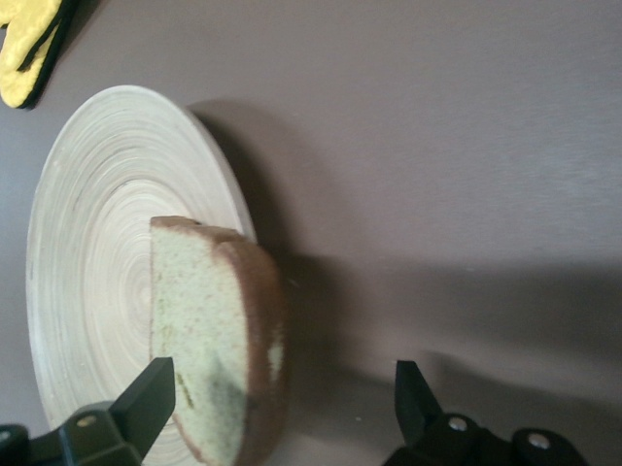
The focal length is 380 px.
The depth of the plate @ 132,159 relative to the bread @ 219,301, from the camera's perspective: farther.
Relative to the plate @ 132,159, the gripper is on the right.
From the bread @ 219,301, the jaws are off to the right as seen in the photo.
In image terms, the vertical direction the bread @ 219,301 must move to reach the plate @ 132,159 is up.
